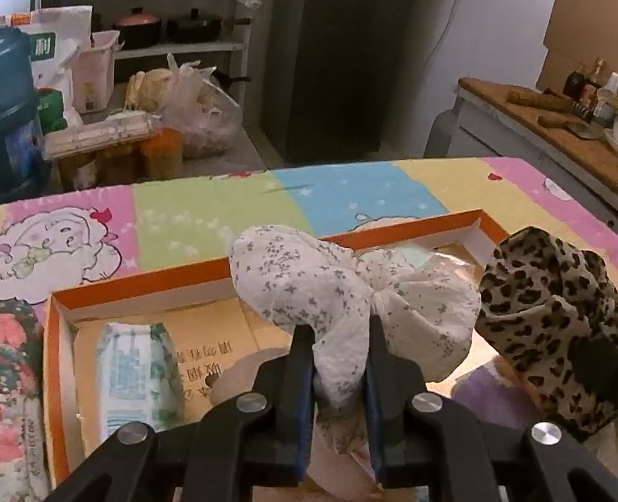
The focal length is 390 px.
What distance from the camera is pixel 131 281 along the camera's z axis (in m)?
0.19

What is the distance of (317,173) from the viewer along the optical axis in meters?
0.36

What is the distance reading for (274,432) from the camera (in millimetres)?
77

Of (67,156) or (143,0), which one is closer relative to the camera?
(67,156)

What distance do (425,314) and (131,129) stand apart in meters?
0.80

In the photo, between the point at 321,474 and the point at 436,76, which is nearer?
the point at 321,474

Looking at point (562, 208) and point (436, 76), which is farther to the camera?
point (436, 76)

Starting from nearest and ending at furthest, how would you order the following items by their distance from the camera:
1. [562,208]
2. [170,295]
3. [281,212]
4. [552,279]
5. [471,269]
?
[552,279]
[170,295]
[471,269]
[281,212]
[562,208]

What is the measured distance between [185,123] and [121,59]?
38.09 inches

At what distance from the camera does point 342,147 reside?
6.555 feet

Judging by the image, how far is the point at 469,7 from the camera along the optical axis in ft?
4.72

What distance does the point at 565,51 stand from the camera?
3.518ft

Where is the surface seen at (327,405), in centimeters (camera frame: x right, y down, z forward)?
(0.5, 4.1, 9.8)

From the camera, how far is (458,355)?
118 mm

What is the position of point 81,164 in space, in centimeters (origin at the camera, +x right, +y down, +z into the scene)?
(-50.0, -17.8, 72.5)

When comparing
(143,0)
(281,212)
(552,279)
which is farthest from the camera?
(143,0)

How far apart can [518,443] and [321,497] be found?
0.08 m

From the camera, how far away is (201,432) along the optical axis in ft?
0.24

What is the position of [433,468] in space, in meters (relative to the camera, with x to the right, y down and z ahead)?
(0.023, 0.043, 0.064)

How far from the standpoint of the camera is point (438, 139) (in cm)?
138.0

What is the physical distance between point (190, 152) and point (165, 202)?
0.63 m

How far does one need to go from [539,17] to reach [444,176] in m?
1.38

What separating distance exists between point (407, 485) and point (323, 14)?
177.3 centimetres
